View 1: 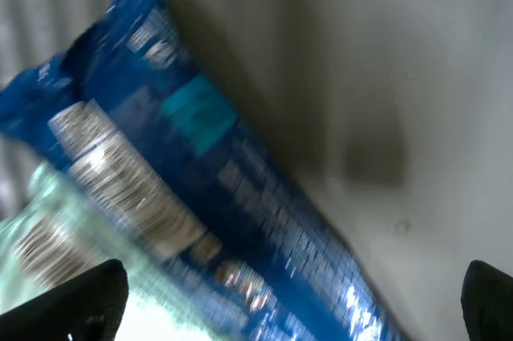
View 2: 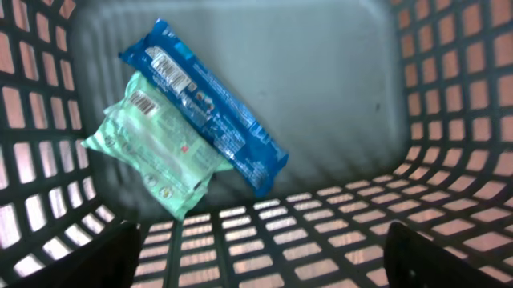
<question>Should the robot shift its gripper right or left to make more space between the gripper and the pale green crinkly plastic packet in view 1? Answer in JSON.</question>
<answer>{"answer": "right"}</answer>
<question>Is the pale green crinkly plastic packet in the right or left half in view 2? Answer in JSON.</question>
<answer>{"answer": "left"}</answer>
